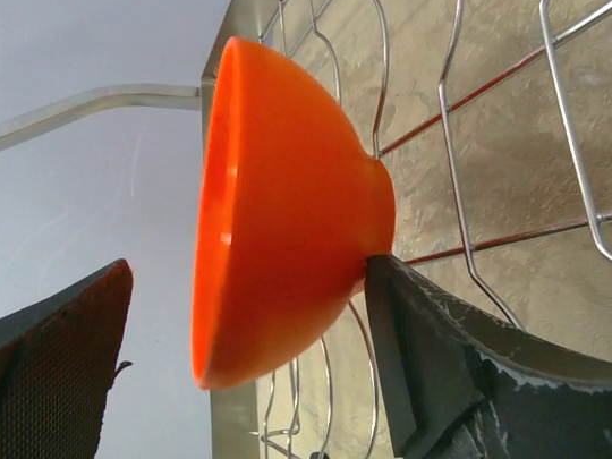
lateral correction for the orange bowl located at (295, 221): 10 mm to the right
